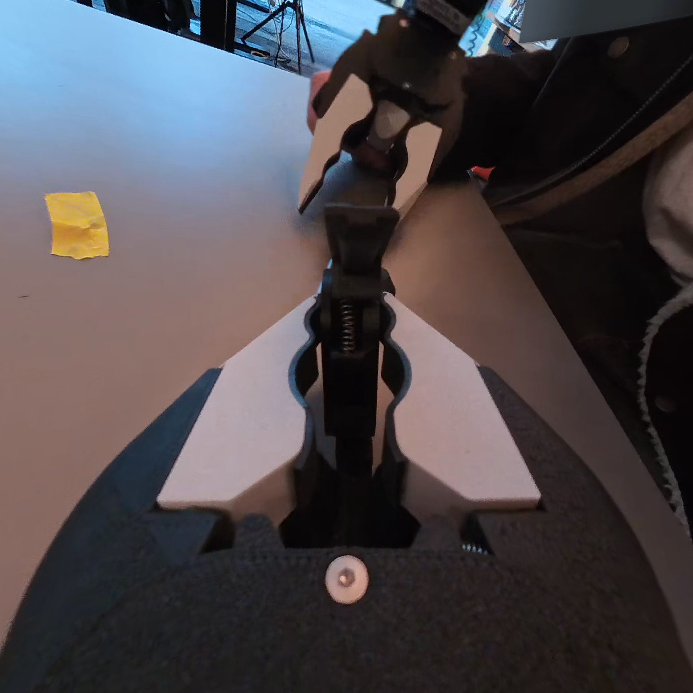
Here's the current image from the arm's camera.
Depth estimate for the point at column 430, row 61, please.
~248 millimeters
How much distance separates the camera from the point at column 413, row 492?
~73 millimeters
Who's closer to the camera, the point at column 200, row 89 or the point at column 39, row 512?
The point at column 39, row 512
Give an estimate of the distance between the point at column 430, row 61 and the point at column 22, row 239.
~281 millimeters
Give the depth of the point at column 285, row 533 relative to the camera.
~152 millimeters
